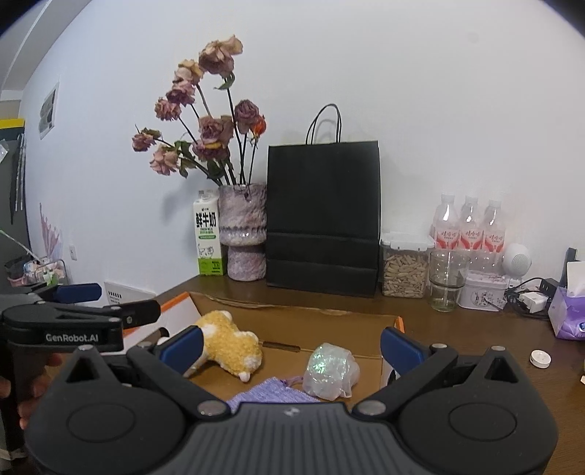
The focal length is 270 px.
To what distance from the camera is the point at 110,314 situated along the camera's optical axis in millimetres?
144

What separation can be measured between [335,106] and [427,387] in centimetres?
65.3

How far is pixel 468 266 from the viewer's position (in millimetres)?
500

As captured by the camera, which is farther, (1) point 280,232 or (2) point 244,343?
(1) point 280,232

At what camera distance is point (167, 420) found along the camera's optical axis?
0.05 metres

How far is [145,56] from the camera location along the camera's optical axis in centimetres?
72.5

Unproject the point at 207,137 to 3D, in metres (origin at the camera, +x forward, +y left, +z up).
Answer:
(0.500, 0.178, 0.262)

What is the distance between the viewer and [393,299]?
54.6 centimetres

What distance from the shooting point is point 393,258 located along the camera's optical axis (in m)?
0.54

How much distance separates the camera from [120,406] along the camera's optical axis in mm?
48

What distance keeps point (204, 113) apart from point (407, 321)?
784 millimetres

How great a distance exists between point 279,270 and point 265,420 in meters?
0.58

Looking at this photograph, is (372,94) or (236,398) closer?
(236,398)

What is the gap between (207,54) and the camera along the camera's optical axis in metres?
0.34

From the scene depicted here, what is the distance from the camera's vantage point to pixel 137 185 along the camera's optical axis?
2.911ft

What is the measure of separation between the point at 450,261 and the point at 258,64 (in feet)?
2.32

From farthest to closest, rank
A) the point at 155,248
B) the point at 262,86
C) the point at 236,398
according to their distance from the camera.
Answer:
1. the point at 155,248
2. the point at 262,86
3. the point at 236,398

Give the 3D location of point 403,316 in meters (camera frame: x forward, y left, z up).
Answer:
(0.473, -0.206, -0.097)

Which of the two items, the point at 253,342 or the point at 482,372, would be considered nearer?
the point at 482,372

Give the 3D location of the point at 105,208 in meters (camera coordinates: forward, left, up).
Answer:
(1.001, 0.849, 0.252)

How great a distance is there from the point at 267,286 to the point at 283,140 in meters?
0.38

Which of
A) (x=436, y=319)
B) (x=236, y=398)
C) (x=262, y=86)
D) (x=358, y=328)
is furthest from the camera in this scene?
(x=262, y=86)

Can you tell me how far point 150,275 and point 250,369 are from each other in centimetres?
84.3
